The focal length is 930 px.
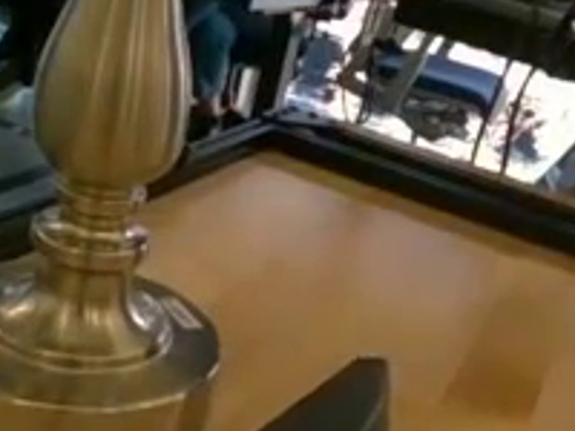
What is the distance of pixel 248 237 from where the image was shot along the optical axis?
614mm

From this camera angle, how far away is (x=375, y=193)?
0.757 metres

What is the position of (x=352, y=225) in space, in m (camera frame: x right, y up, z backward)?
(0.049, -0.008, -0.679)

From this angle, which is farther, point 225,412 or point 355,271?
point 355,271

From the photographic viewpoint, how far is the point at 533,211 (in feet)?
2.533

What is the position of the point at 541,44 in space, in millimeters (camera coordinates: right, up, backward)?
(295, 198, -1052)

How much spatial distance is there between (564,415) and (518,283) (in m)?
0.178

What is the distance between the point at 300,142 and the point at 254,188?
4.52 inches

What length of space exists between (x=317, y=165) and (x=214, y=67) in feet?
5.316

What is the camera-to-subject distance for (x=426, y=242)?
2.239 ft

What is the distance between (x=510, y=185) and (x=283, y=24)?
1542mm

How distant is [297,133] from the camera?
2.657 feet

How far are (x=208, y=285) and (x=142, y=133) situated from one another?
0.190 m

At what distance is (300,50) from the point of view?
7.800 ft

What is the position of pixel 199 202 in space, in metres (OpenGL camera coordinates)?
(-0.057, 0.008, -0.650)

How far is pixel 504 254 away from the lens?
27.44 inches

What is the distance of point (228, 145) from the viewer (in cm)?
73.3

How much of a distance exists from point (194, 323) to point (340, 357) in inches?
4.04

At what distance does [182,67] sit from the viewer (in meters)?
0.367
